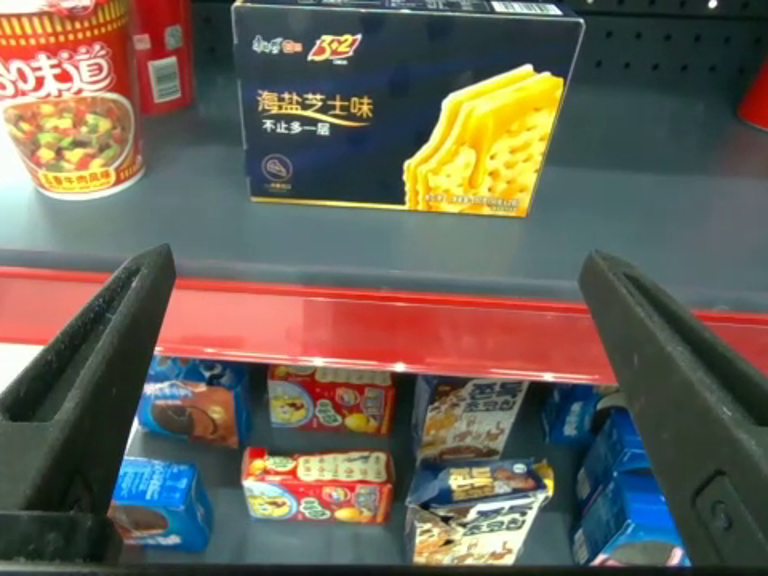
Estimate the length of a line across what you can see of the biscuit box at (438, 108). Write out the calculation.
Real size ≈ 15.1 cm
Edge pixels: (240, 108), (559, 108)
Size in the image = 559 − 240 = 319 px
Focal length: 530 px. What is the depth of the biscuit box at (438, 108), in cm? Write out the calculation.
Distance = focal length × real size ÷ size in the image = 530 × 15.1 ÷ 319 = 25.1 cm
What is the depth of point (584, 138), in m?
0.35
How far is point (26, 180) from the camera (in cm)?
30.4
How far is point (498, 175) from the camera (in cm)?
26.2
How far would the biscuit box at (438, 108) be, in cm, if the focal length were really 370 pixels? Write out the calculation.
Distance = focal length × real size ÷ size in the image = 370 × 15.1 ÷ 319 = 17.5 cm
